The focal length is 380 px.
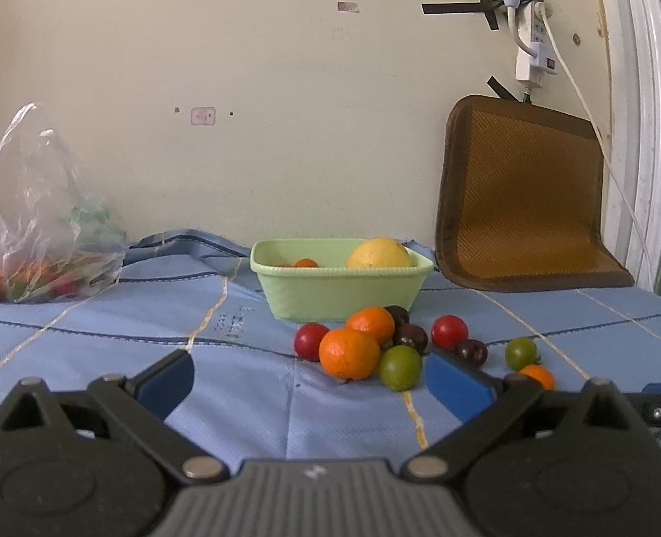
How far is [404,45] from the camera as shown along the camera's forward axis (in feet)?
1.563

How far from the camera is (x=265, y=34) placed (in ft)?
1.458

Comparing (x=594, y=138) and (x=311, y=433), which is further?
(x=594, y=138)

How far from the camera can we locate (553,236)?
0.577m

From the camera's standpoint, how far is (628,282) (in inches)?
19.14

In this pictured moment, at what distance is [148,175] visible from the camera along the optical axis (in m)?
0.475

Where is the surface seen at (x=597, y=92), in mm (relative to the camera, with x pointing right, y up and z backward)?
(522, 338, -544)

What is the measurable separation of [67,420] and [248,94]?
48.6 cm

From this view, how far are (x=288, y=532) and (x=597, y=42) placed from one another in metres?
0.864

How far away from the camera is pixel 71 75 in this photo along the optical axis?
1.327 ft

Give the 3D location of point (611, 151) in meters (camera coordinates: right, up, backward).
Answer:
(0.562, 0.230, -0.577)

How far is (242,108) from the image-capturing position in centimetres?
47.1

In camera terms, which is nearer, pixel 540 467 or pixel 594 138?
pixel 540 467

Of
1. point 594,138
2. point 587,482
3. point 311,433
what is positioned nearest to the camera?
point 587,482

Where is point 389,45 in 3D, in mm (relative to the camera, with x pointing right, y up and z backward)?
(88, 319, -474)

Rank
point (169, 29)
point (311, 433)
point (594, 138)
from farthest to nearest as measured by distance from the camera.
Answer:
1. point (594, 138)
2. point (169, 29)
3. point (311, 433)

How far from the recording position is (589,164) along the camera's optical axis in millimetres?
559

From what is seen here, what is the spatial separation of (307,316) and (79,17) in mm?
543

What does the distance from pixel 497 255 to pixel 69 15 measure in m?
0.759

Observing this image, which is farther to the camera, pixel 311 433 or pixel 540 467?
pixel 311 433

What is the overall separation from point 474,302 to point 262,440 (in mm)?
298

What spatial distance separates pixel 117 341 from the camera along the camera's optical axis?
0.274 m

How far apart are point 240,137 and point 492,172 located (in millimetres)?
369
